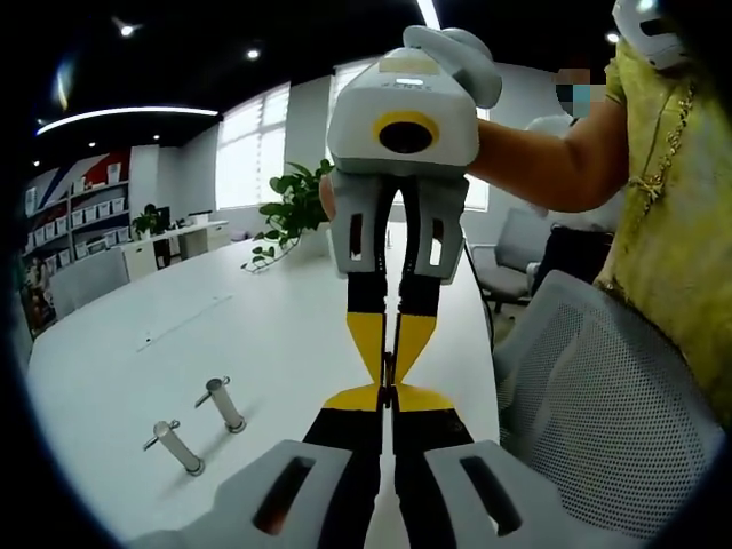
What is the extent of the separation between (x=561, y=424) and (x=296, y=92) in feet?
11.947

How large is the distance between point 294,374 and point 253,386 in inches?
2.35

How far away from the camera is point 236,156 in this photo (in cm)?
300.1

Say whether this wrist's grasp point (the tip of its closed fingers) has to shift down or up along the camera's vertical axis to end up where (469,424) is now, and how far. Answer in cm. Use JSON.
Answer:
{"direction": "down", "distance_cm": 9.9}

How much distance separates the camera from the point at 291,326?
0.405 m

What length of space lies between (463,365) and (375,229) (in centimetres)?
26.4

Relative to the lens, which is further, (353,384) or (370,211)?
(353,384)

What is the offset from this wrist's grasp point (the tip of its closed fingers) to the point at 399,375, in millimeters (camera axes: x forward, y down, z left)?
(16, -3, -6)

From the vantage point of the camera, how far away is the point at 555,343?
231 mm

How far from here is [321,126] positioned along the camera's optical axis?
2.368 m

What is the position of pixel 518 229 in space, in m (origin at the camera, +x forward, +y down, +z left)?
(1.645, -0.387, -1.053)

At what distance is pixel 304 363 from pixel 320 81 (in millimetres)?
3244

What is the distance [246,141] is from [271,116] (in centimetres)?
61.0

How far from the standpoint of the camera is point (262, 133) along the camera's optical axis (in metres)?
2.747

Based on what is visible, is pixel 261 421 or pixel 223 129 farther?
pixel 223 129

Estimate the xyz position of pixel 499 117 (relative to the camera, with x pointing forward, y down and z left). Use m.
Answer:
(1.783, -1.592, -1.139)

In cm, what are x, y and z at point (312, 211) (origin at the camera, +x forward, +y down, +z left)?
(75.9, -22.7, 23.5)

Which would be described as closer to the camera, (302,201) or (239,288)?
(239,288)

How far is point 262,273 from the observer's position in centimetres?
67.7

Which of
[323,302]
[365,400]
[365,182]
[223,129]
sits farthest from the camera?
[223,129]

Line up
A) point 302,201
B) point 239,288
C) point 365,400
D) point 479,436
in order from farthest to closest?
point 302,201
point 239,288
point 479,436
point 365,400

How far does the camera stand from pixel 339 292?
56.3 cm

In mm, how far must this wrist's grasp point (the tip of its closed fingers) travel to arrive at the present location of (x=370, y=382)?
186

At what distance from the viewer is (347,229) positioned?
0.433 ft

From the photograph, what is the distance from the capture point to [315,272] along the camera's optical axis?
2.287 feet

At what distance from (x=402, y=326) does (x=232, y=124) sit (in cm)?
457.7

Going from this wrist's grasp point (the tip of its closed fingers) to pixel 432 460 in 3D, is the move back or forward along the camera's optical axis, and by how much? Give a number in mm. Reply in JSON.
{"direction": "back", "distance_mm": 63}
